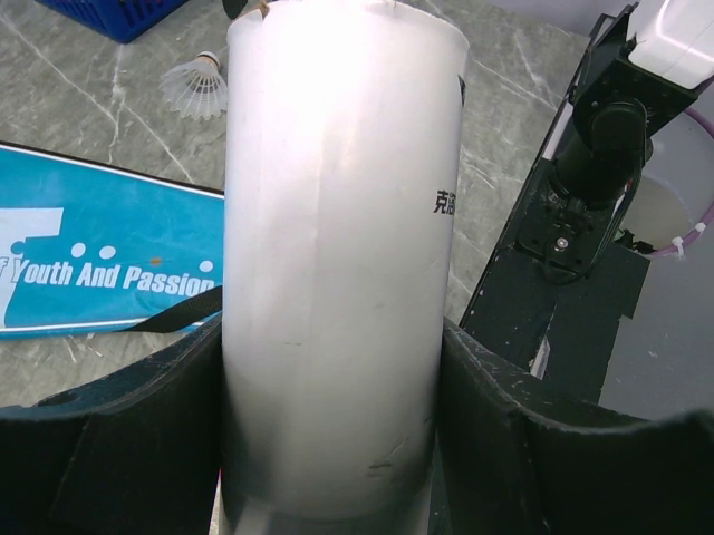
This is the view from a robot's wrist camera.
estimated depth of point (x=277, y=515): 3.9in
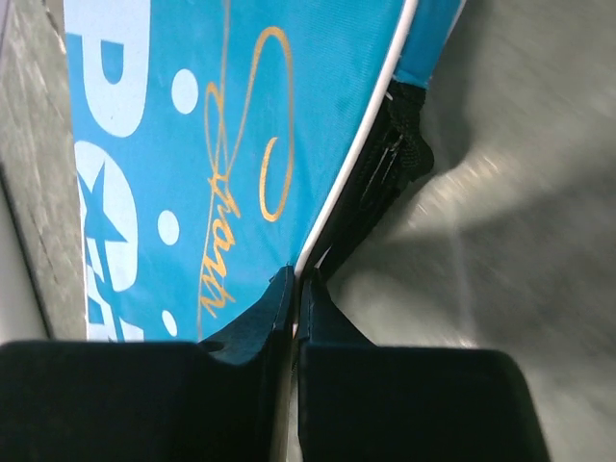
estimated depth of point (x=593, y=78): 3.8in
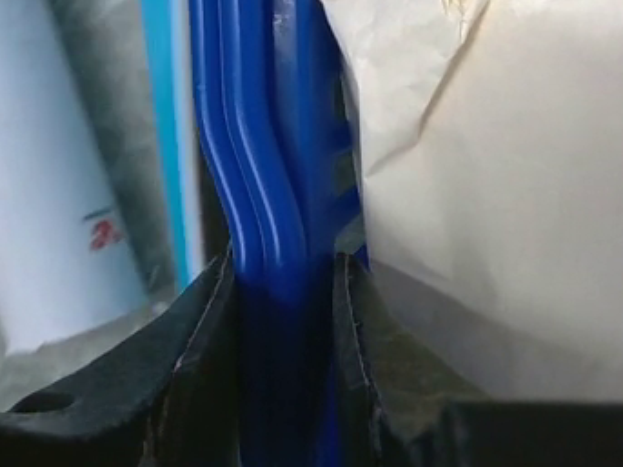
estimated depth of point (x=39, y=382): 15.4in
